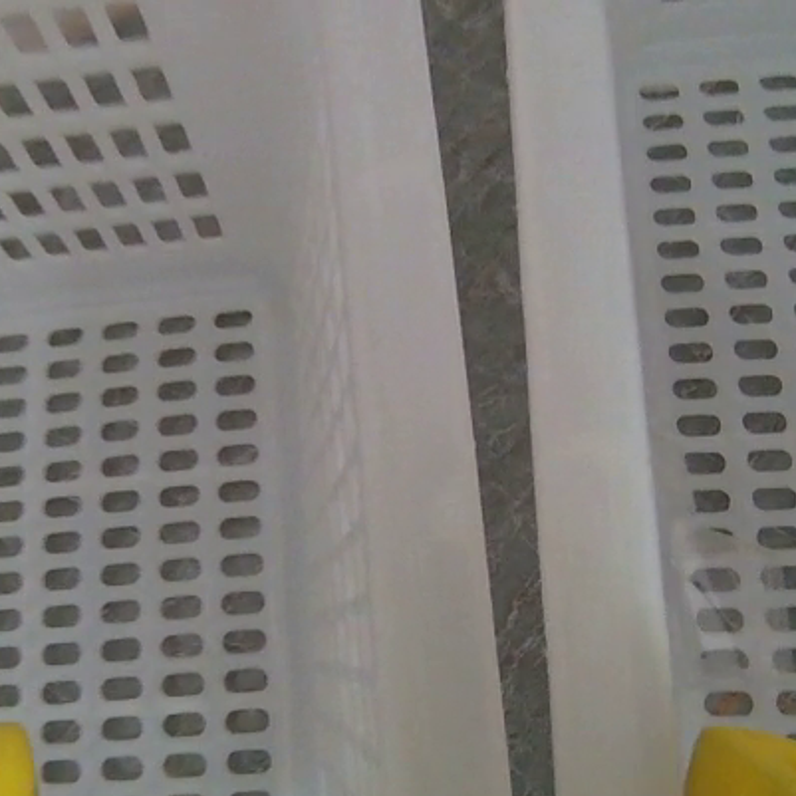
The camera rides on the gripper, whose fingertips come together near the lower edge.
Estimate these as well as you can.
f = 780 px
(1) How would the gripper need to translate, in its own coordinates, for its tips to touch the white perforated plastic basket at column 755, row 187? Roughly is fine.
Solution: Right: 10 cm, up: 5 cm, forward: 14 cm
